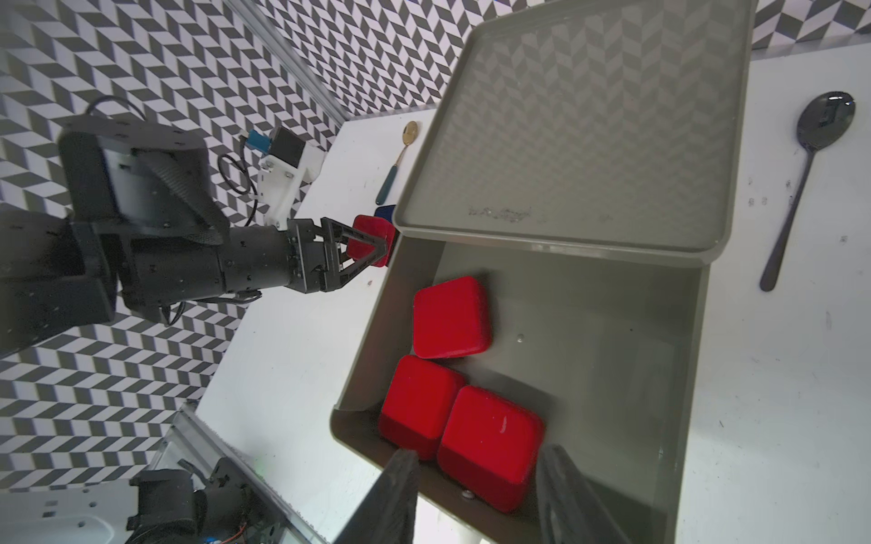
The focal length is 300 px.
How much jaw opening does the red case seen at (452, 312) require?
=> I'd put it at 5.8 cm.
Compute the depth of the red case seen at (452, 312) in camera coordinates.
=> Depth: 22.4 cm.
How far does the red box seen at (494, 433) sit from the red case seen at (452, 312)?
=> 8.0 cm or so.
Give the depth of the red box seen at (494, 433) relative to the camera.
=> I'd estimate 18.7 cm.
